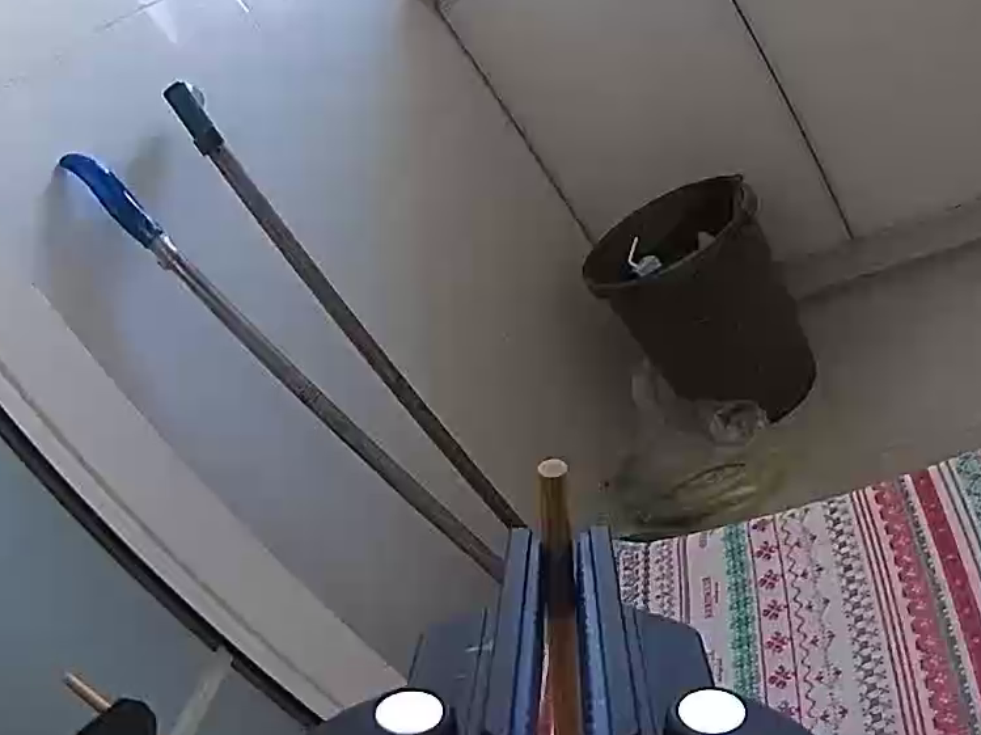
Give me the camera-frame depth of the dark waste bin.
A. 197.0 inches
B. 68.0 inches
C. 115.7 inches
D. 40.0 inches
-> D
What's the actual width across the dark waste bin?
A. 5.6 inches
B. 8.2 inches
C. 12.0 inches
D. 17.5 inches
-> B
